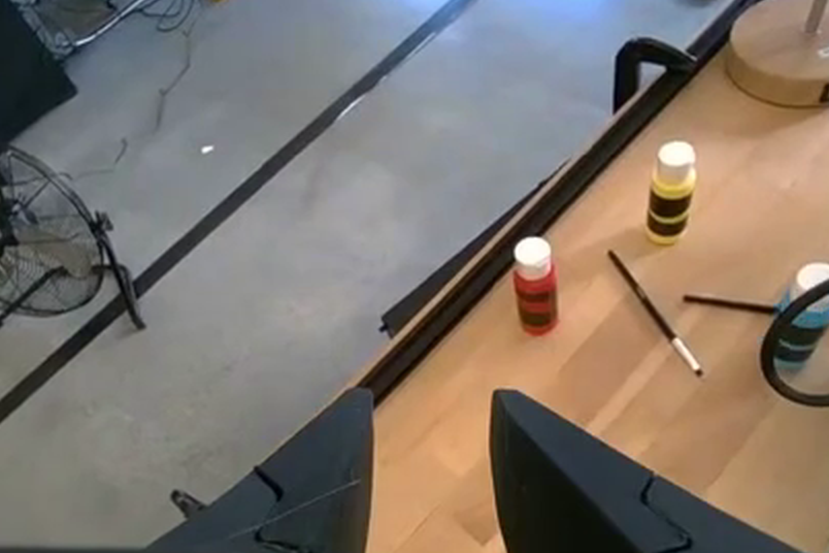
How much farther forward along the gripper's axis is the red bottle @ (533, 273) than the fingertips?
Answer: Approximately 39.8 cm
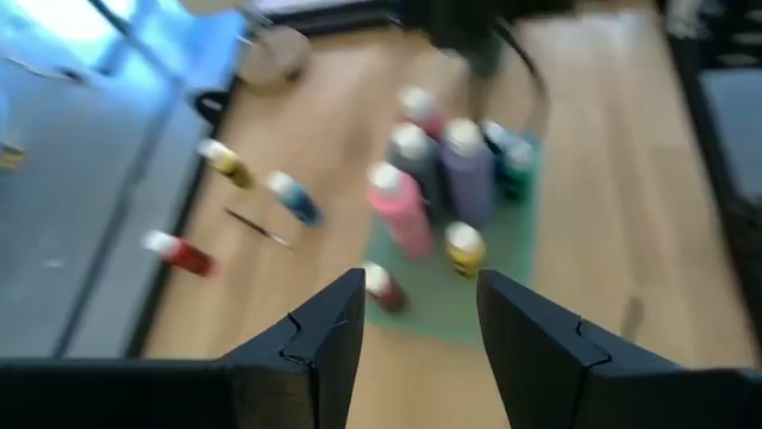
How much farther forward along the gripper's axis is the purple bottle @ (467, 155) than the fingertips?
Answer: Approximately 27.4 cm
